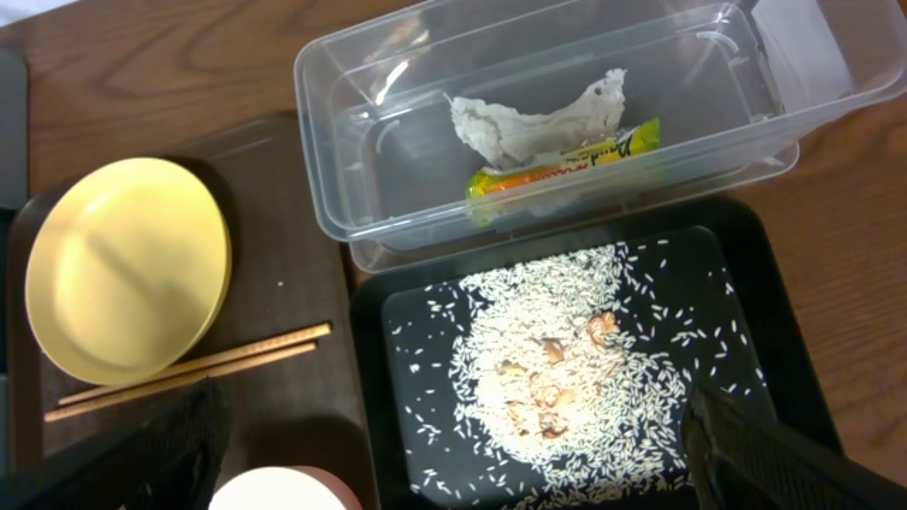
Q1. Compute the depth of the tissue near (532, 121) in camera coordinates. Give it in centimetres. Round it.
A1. Approx. 33 cm

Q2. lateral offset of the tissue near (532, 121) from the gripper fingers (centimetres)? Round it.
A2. Right by 6 cm

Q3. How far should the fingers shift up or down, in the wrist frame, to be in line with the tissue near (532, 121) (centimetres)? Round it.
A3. Up by 2 cm

